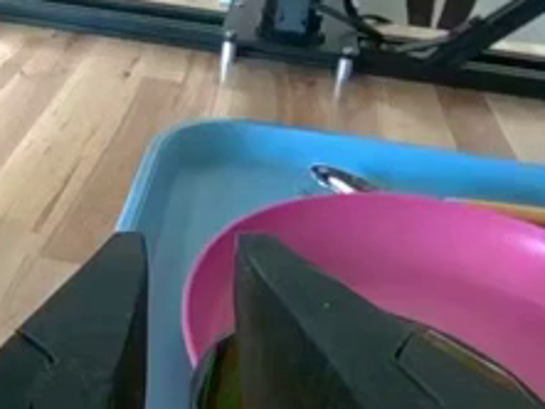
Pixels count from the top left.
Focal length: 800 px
1. Depth estimate for point <474, 255>, please.
469 millimetres
2. Of point <72, 40> and point <159, 402>, which is a longer way from the camera?
point <72, 40>
3. I want to know how far point <432, 117> is from the camera.
701 millimetres
4. Point <432, 131> to point <159, 402>, how far?
396 millimetres
5. Estimate depth: point <432, 131>.
674 millimetres
6. Given point <45, 60> and point <107, 146>, return the one farther from the camera.
point <45, 60>
7. Estimate, in the real 3D scene, the distance from point <432, 117> to point <474, 255>.
254 millimetres
8. How far is it from point <45, 60> over to point <107, 146>?
172 millimetres
